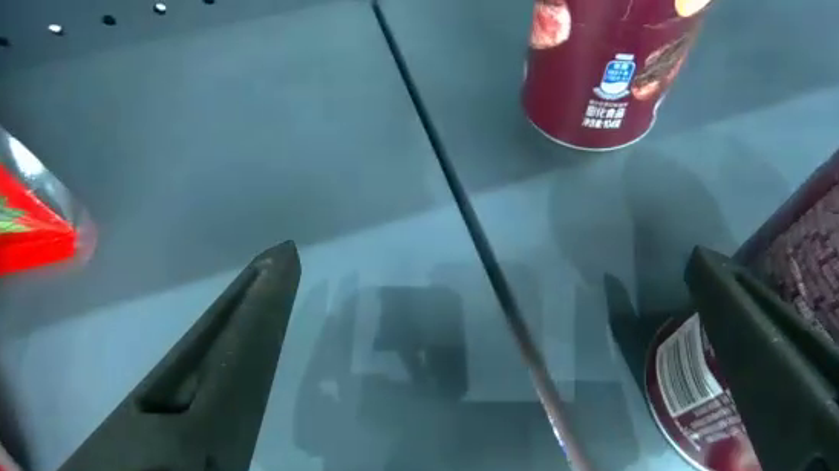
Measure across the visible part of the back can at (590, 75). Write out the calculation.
Real span ≈ 6.3 cm
Edges: (525, 75), (675, 75)
Span in pixels = 675 − 525 = 150 px
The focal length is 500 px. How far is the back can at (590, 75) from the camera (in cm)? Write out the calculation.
Depth = focal length × real span ÷ span in pixels = 500 × 6.3 ÷ 150 = 21.0 cm
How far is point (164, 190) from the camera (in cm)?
22.4
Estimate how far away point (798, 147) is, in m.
0.24
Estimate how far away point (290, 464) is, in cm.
17.1
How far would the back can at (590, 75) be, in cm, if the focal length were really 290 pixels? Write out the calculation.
Depth = focal length × real span ÷ span in pixels = 290 × 6.3 ÷ 150 = 12.2 cm
